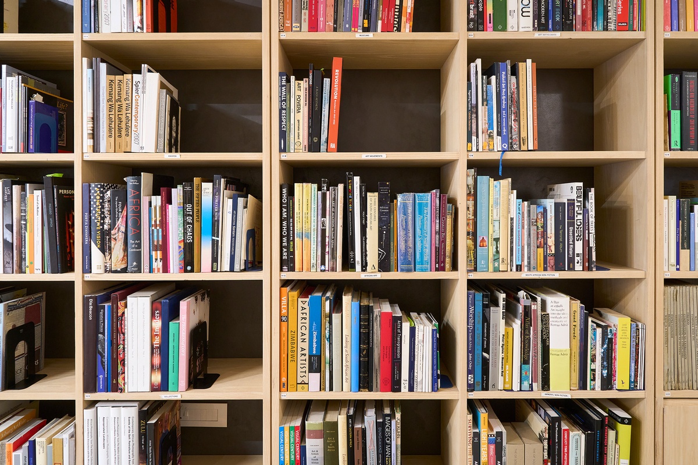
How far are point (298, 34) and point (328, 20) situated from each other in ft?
0.41

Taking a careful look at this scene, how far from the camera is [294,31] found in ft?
5.17

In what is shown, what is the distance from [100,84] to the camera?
1559mm

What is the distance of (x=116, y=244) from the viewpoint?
1.55 meters

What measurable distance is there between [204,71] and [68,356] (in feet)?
4.71

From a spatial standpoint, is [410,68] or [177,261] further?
[410,68]

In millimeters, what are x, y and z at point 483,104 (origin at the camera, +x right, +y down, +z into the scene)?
(485, -464, 1558)

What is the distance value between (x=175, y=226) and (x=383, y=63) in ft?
3.54

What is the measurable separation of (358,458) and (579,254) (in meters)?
1.10

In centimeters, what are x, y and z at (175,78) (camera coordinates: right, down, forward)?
(-79, -70, 195)

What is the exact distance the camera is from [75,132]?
61.1 inches

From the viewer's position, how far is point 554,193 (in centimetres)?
174

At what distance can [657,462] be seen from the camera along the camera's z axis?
60.7 inches

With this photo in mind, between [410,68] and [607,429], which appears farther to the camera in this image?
[410,68]

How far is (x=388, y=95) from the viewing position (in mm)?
1942

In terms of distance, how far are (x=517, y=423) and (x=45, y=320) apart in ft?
6.94

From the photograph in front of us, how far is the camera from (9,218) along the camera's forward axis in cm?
156

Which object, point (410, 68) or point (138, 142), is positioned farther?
point (410, 68)

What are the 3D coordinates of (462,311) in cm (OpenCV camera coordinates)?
(41, 28, 155)

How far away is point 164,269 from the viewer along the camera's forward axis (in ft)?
5.17

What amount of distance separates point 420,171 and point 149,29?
1.21 m
